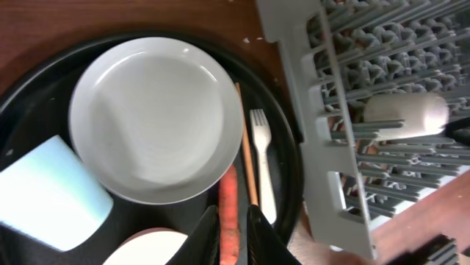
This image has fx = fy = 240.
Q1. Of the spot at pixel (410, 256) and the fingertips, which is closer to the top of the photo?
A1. The fingertips.

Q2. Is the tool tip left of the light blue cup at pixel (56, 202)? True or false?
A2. False.

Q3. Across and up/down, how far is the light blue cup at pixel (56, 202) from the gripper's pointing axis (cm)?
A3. left 14.4; down 6.2

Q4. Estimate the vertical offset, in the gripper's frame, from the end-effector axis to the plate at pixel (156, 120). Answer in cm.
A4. down 3.8

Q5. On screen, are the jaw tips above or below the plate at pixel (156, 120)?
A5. Below.

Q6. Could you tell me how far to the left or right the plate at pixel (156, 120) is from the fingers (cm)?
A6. left 9.3

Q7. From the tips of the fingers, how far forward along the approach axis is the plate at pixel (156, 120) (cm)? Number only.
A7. 18.8

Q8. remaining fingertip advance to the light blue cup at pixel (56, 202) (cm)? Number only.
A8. 7.6

